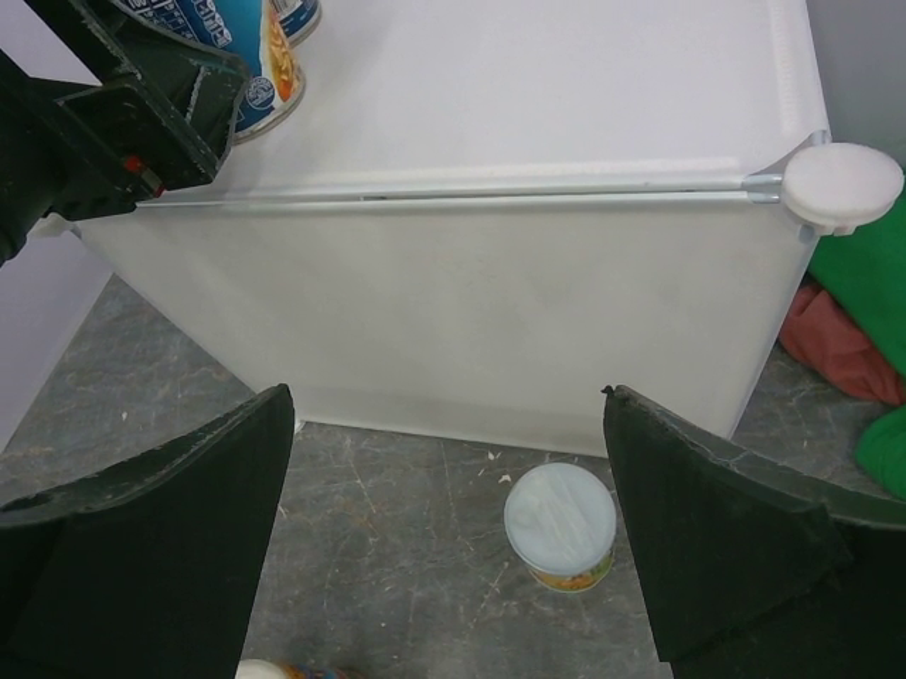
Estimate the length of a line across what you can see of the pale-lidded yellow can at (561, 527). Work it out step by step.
True span ≈ 7.5 cm
Edges: (521, 560), (608, 490)
Span in the image = √((608 − 521)² + (560 − 490)²) = 112 px
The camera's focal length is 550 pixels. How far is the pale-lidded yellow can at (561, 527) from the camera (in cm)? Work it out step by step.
Distance from the camera = focal length × true span / span in the image = 550 × 7.5 / 112 = 36.8 cm
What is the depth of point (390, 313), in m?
0.337
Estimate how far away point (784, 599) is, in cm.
6.8
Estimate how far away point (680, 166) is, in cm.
21.7
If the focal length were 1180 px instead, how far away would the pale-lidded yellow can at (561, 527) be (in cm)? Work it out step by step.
Distance from the camera = focal length × true span / span in the image = 1180 × 7.5 / 112 = 79.0 cm
